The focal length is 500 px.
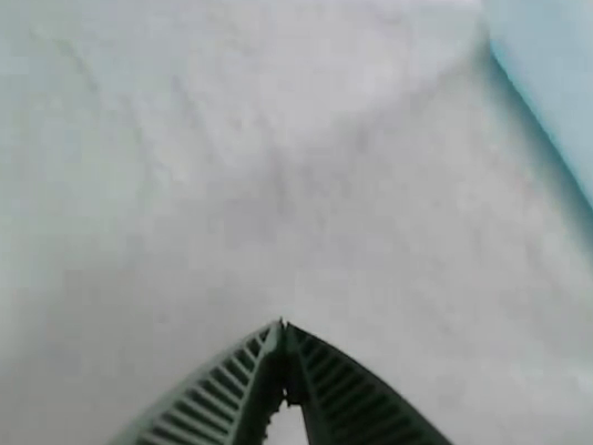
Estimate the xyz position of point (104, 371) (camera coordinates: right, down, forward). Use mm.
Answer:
(-63, 49, 167)

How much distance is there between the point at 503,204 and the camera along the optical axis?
0.559 ft

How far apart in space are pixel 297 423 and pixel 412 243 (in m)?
0.069

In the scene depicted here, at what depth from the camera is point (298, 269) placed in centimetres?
17.1

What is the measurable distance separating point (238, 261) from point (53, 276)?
0.064 m

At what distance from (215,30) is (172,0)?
0.023 meters

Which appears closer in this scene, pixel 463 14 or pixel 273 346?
pixel 273 346

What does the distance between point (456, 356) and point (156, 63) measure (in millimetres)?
155

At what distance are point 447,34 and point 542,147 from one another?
0.056m

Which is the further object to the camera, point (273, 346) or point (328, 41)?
point (328, 41)

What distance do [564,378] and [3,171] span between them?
0.206 m

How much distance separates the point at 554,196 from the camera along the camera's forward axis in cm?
17.1

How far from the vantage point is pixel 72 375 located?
16.7cm

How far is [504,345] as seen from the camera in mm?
157

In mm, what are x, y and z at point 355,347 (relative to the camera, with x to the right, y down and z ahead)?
(19, 41, 162)

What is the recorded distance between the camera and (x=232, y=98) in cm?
19.4

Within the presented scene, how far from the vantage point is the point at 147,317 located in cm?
17.1

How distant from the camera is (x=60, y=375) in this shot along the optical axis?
16.7 centimetres

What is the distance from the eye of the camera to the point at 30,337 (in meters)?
0.171

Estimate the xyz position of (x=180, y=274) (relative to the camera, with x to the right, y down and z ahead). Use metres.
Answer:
(-0.041, 0.018, 0.175)

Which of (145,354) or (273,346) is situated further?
(145,354)
